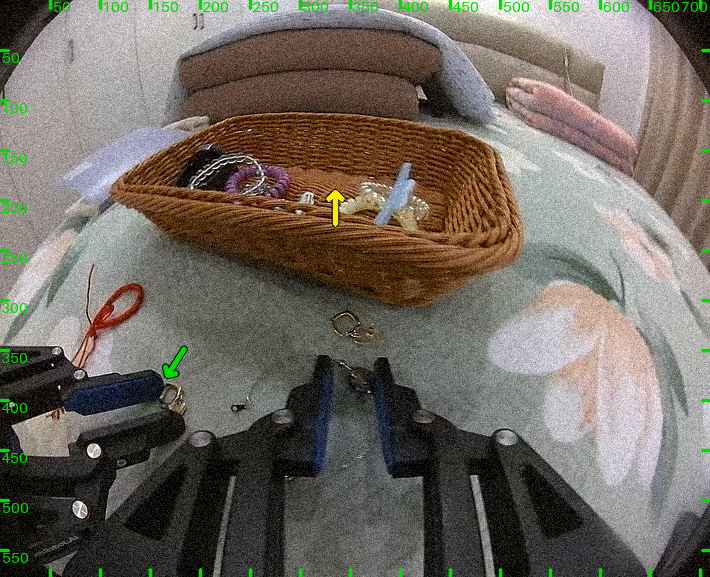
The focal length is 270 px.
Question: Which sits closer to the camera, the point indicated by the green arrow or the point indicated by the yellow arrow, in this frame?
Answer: point indicated by the green arrow

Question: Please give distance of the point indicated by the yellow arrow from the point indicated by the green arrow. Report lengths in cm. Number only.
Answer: 17.6

